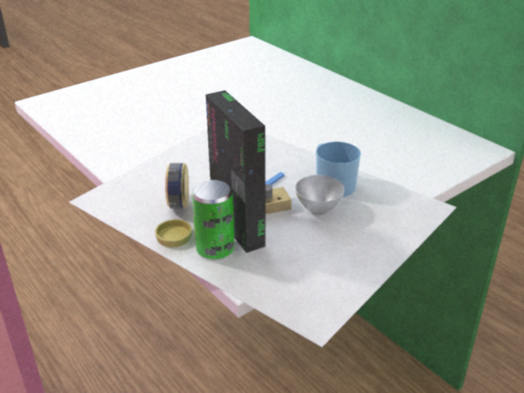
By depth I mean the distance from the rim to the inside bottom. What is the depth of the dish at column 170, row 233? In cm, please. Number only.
1.2
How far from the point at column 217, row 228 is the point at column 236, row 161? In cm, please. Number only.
11.2
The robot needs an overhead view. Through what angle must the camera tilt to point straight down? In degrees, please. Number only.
56
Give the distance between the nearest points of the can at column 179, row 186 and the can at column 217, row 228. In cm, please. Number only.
7.9
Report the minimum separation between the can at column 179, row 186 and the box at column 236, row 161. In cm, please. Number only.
4.5
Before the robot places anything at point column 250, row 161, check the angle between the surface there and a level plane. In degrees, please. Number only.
90
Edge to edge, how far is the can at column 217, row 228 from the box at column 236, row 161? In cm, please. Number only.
0.9
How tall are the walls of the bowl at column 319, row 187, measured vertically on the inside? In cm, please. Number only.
4.4
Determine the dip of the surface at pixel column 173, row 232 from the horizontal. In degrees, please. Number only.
0
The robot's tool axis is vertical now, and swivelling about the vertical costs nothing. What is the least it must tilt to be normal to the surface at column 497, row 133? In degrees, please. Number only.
90
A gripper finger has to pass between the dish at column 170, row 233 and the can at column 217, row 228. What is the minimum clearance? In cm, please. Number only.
1.7
